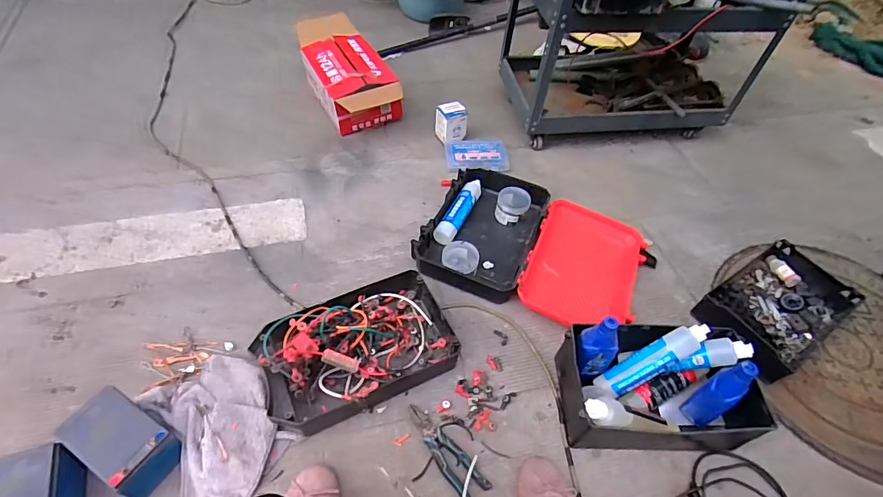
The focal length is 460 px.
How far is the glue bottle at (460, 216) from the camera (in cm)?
117.0
